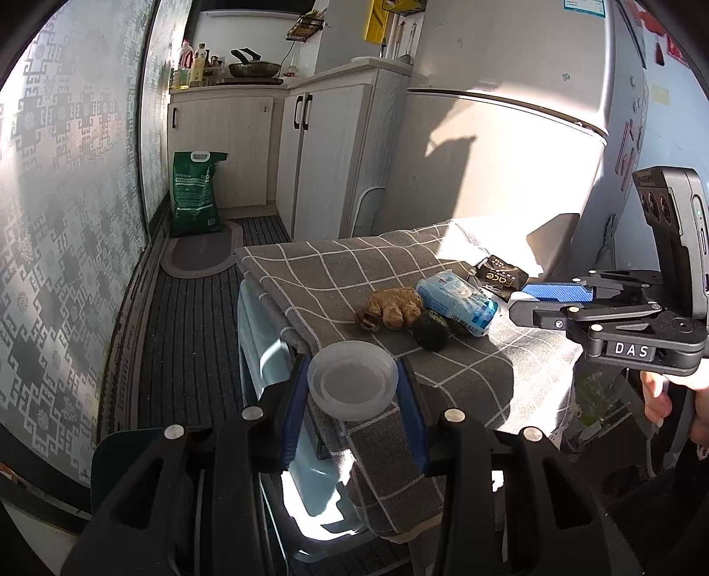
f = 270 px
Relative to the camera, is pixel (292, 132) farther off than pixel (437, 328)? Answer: Yes.
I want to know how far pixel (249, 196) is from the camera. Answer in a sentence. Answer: The depth is 131 cm.
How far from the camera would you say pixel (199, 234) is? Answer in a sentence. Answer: Pixel (199, 234) sits about 116 cm away.
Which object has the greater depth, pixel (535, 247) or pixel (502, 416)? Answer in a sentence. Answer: Pixel (535, 247), it's more distant.
